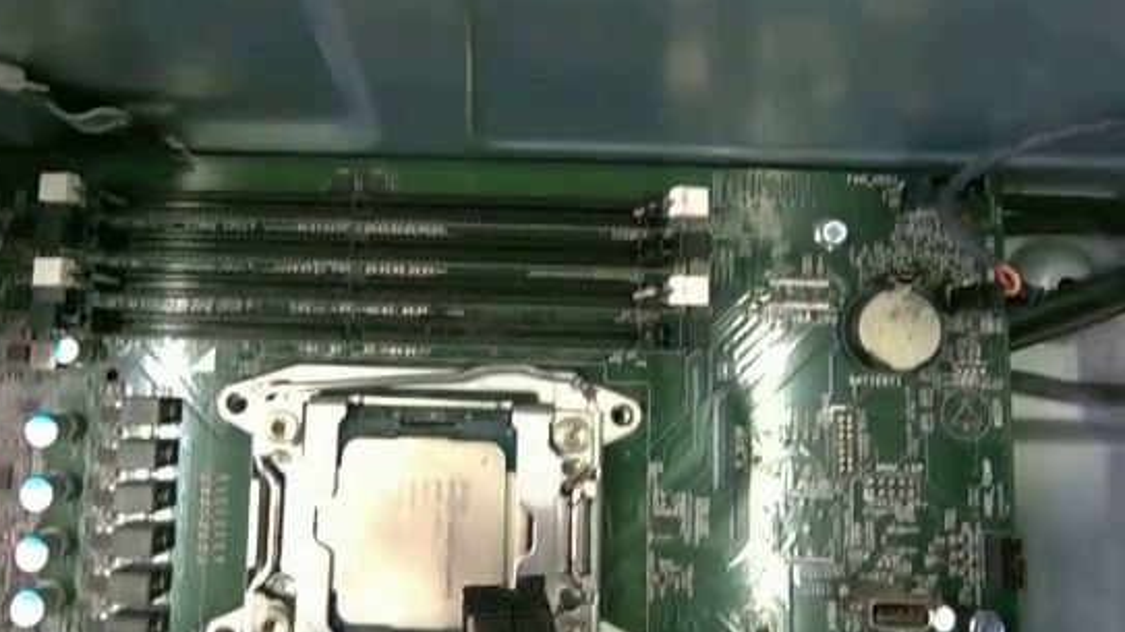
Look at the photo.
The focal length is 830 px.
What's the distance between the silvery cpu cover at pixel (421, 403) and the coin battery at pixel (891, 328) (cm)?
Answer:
11.4 cm.
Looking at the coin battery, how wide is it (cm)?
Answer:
2.4 cm.
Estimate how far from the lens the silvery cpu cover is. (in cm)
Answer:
19.6 cm.
